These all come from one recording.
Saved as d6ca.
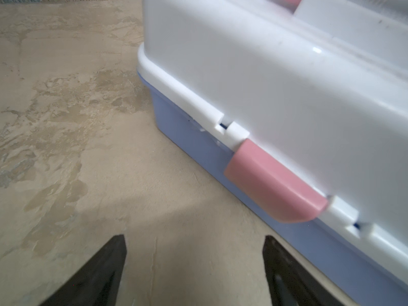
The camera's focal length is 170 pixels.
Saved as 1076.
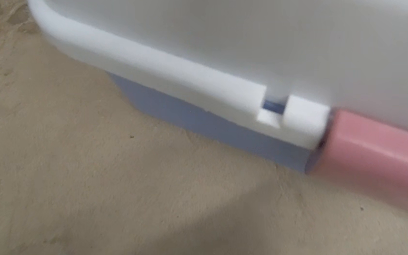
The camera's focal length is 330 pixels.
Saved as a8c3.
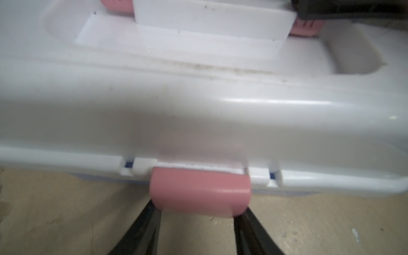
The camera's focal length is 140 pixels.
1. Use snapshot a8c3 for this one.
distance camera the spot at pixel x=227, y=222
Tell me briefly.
13.5 cm or so.
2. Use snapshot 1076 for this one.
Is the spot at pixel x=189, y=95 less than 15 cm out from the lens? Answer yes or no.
yes
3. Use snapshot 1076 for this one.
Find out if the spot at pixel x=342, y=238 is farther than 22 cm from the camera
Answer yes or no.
no
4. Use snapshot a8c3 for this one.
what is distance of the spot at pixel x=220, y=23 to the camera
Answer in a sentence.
It's roughly 8.0 cm from the lens.
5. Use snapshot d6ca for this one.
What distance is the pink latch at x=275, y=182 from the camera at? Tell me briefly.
Estimated at 9.5 cm.
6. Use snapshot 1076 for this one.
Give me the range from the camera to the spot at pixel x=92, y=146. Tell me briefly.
About 18.1 cm from the camera.
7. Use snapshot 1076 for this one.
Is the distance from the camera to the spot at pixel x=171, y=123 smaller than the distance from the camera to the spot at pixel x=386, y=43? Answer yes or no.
no
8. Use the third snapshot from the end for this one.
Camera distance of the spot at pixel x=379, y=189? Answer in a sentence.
I'd say 7.9 cm.
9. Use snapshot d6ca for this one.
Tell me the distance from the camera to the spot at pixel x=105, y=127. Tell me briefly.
18.6 cm, roughly.
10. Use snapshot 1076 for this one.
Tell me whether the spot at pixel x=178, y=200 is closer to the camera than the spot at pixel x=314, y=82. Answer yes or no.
no
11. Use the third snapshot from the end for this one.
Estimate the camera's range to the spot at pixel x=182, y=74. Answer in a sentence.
It's 11.0 cm away.
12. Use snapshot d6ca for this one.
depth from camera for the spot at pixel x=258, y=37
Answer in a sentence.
I'd say 7.4 cm.
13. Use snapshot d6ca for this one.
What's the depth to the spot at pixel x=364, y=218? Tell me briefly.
Close to 9.1 cm.
